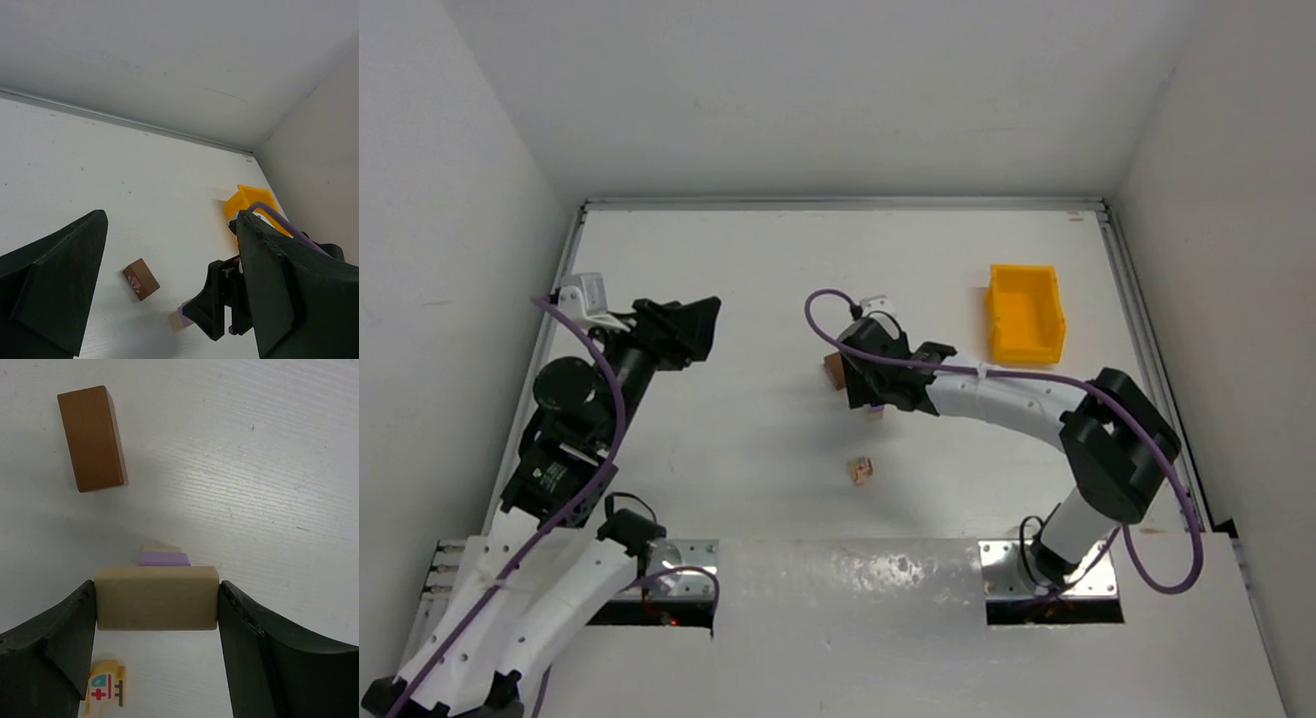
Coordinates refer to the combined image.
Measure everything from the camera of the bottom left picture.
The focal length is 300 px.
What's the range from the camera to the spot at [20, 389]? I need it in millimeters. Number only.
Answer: 194
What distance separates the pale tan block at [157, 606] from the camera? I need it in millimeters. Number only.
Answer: 139
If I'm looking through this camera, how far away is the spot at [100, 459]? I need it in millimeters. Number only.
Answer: 178
